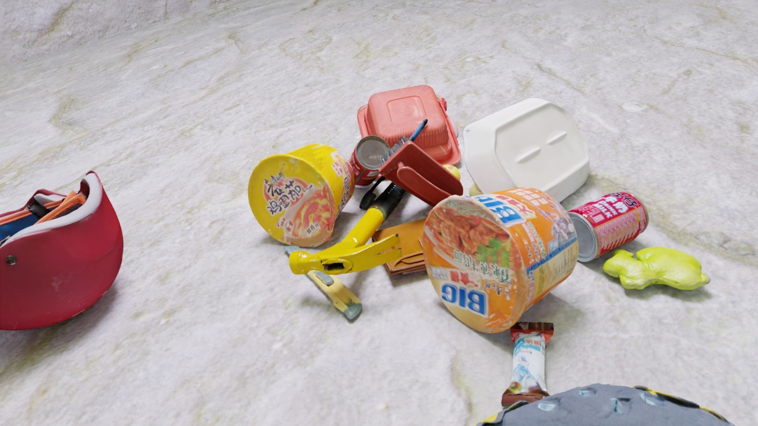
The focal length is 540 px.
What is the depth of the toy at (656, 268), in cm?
62.8
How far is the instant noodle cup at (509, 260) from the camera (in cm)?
60.1
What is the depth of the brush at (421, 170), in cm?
77.9
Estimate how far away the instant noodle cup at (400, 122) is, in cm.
95.7
